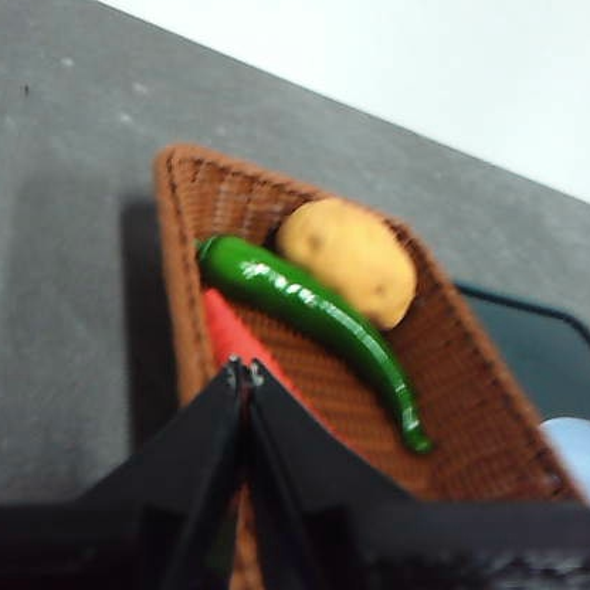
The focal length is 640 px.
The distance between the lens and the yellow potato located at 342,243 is 37.4 cm.
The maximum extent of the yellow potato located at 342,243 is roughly 8.7 cm.
